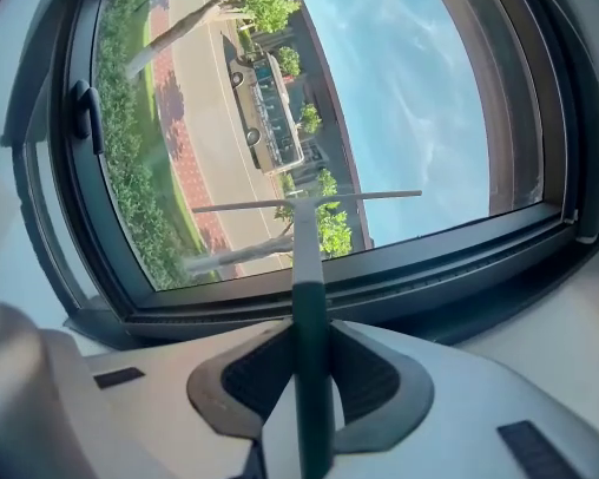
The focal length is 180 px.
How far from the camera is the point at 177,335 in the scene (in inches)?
7.78

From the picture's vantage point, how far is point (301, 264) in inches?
4.64

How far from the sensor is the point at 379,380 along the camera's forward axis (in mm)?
61

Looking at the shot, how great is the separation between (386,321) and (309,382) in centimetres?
8.9

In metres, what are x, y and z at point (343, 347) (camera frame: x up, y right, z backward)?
(-0.059, 0.023, -0.087)

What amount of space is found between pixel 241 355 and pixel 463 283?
0.605ft

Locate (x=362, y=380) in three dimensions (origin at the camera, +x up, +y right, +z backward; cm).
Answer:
(-6.9, 3.0, -7.1)

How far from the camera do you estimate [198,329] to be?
0.187 meters

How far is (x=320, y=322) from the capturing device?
0.102 metres

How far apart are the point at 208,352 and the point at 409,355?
0.283ft

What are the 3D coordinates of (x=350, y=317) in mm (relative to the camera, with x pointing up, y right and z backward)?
(-70, 45, -148)

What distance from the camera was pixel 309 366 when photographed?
0.095 m

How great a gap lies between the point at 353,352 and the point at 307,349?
1.19 inches

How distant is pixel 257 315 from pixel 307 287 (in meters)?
0.095

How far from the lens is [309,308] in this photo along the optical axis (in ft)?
0.343

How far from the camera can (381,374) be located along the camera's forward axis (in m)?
0.060

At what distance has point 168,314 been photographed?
0.224m

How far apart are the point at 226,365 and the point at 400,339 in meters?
0.078
